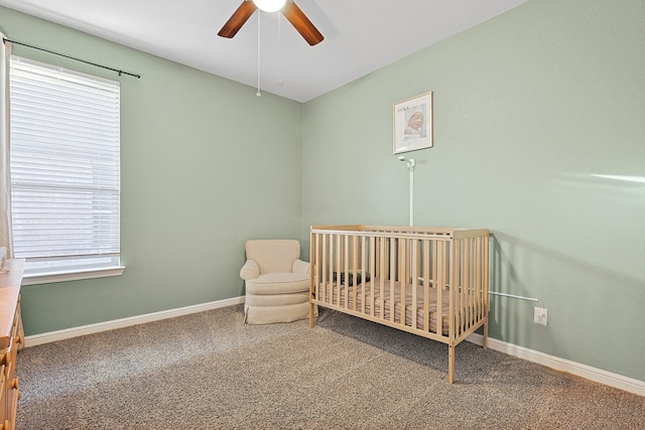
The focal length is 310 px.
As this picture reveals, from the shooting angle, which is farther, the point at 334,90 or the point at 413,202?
the point at 334,90

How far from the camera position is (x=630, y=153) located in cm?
169

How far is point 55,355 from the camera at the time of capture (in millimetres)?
2084

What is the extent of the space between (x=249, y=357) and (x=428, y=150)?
2.10 m

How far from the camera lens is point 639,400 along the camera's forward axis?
5.29ft

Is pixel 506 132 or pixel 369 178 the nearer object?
pixel 506 132

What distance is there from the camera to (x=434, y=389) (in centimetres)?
172

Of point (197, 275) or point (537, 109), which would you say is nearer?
point (537, 109)

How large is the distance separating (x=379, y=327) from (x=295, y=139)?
2.35 m

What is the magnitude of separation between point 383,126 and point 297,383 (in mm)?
2252

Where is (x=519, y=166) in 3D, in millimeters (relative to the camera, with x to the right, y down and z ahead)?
(1329, -326, 2094)

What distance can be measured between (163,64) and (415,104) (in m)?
2.28

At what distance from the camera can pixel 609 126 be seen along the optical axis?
175 centimetres

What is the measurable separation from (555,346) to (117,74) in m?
3.79

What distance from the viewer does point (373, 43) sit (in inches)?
99.5

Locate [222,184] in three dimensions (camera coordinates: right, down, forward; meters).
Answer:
(-1.03, -0.31, 3.18)

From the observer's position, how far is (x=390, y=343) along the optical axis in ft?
7.57

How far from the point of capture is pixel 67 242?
2.37 meters

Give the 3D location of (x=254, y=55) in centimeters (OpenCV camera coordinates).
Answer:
(-61, -142, 276)

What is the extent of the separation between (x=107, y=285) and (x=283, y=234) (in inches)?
70.1

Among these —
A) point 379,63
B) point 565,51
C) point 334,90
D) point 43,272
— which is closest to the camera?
point 565,51

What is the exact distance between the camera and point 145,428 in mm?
1398

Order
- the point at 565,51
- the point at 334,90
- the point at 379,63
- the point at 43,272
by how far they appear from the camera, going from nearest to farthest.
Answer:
the point at 565,51 < the point at 43,272 < the point at 379,63 < the point at 334,90
